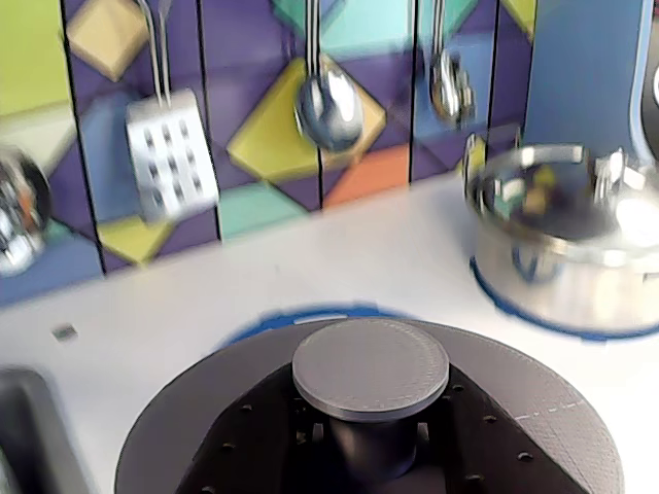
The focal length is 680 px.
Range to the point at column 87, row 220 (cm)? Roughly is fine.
Roughly 29 cm.
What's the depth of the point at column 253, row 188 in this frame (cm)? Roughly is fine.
Roughly 33 cm.
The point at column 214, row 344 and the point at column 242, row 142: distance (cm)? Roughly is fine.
Roughly 10 cm.
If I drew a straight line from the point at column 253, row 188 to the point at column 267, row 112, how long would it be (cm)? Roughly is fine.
Roughly 4 cm.
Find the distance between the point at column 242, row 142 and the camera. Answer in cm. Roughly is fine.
Roughly 32 cm.
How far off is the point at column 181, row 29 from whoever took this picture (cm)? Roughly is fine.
Roughly 28 cm.
